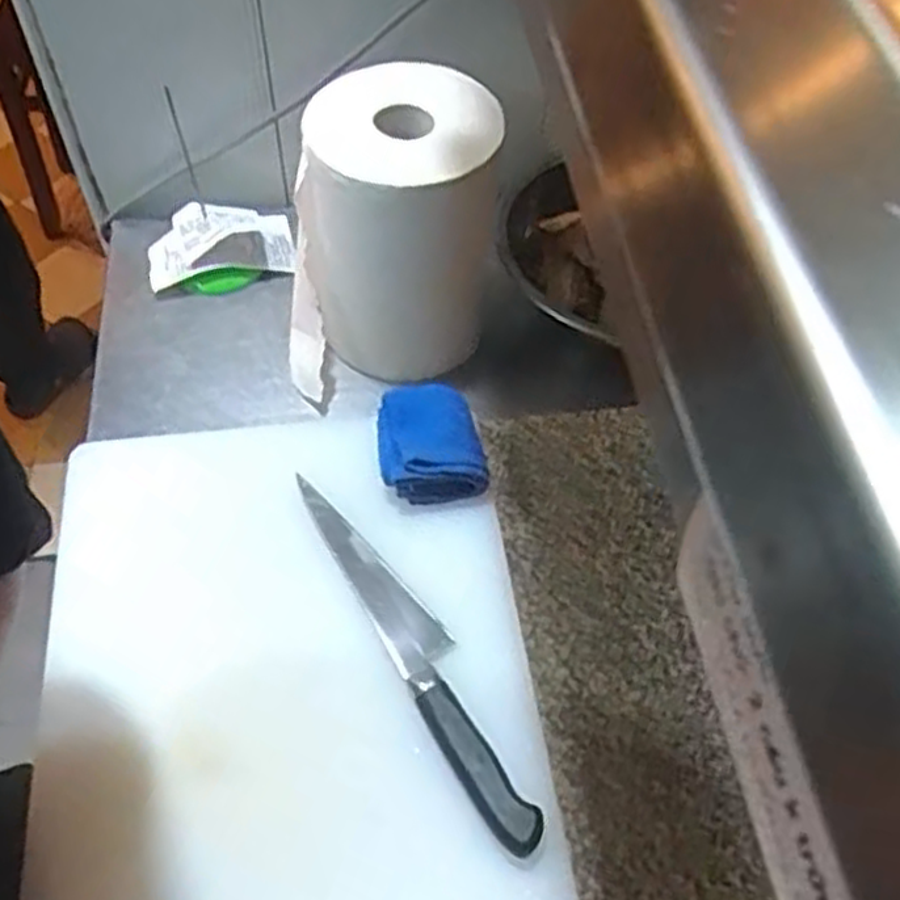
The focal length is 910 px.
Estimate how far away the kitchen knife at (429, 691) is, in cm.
56.6
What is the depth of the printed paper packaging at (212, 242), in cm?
81.3
